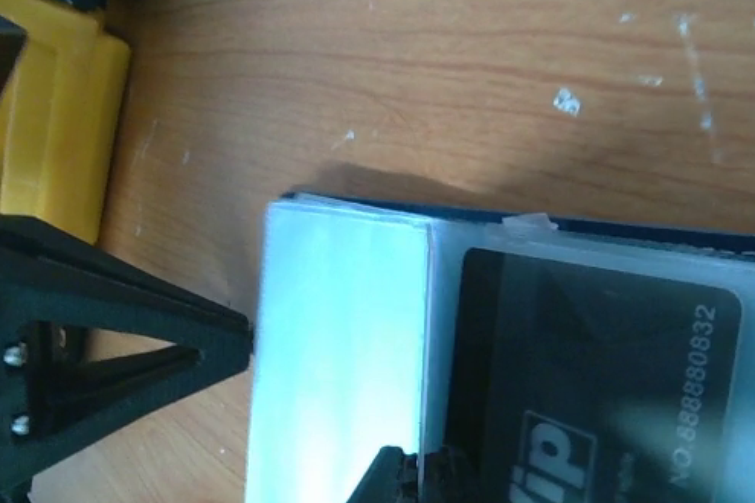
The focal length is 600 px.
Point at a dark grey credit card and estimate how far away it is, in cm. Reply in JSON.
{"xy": [592, 372], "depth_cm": 8.9}
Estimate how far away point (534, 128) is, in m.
0.123
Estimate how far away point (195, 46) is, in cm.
22.9
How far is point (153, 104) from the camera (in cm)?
25.6
